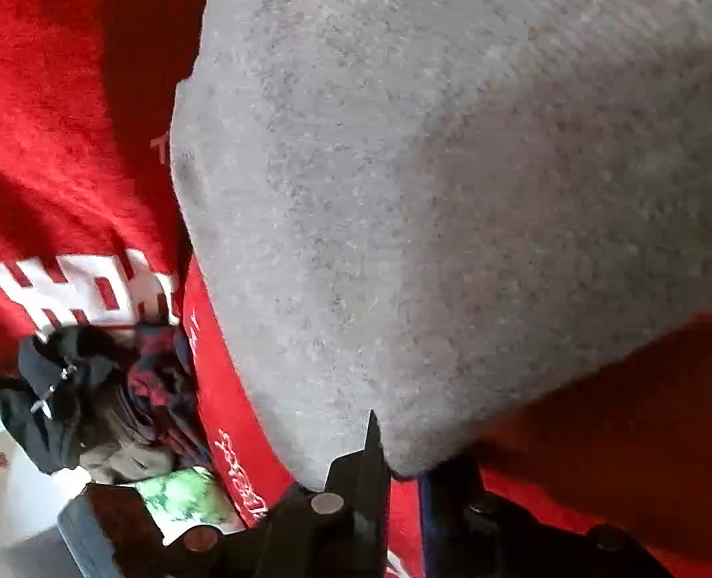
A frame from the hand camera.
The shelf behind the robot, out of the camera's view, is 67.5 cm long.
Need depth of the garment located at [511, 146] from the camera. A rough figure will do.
~0.08 m
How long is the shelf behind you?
The shelf behind me is 67.5 cm long.
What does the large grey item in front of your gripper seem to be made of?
Soft woven or knitted fabric
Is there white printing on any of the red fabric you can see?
Yes, there is white printing on the red fabric.
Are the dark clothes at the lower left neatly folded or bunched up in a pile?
They are bunched up in a loose pile.
